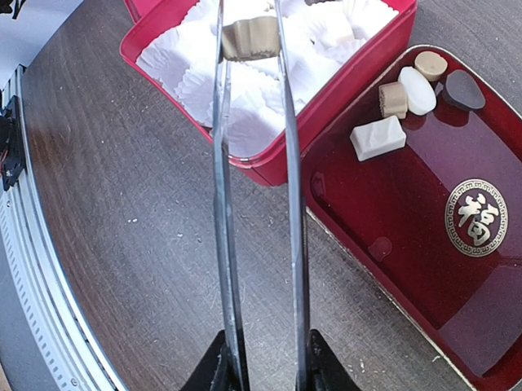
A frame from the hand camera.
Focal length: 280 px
[request] Which vertical edge of the picture, right or left, is furthest from the gold emblem at <475, 205>?
[reply] left
[request] Should a person facing the camera turn right to look at the dark red tray at <390, 205>?
[reply] no
[request] False or true: from the camera, it is false that the gold emblem at <475, 205> is right of the white cube at <383, 136>?
[reply] false
